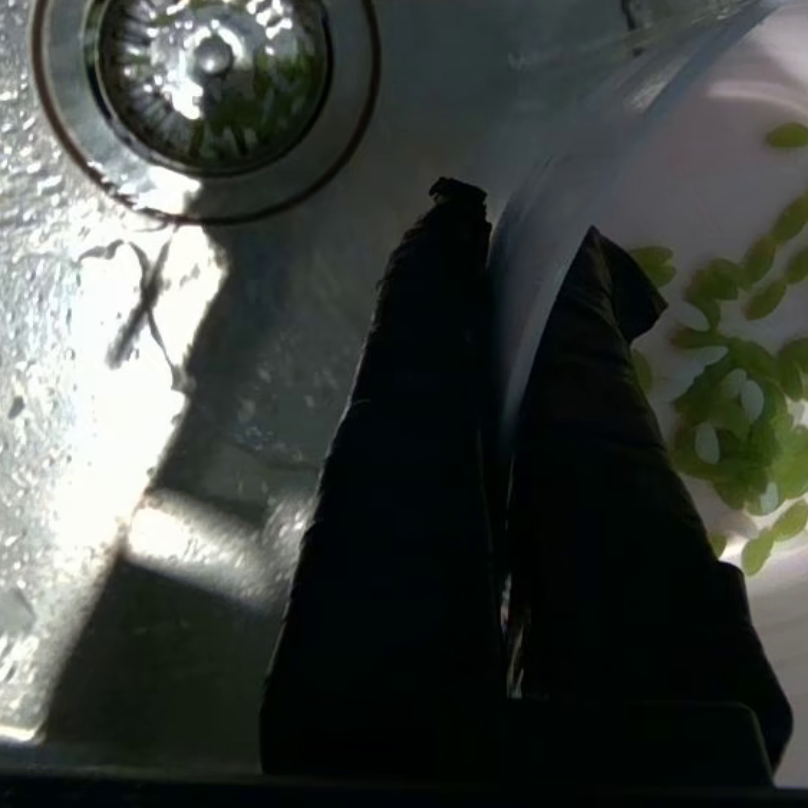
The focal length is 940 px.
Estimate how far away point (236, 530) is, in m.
0.359
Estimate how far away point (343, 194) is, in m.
0.344
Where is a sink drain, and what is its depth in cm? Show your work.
Location: (204, 49)
Edge pixels: (33, 50), (376, 50)
Apparent size = 376 - 33 = 343 px
Actual size ≈ 12.0 cm
Distance from the camera = focal length · actual size / apparent size = 940 · 12.0 / 343 = 32.9 cm
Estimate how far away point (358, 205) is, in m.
0.344
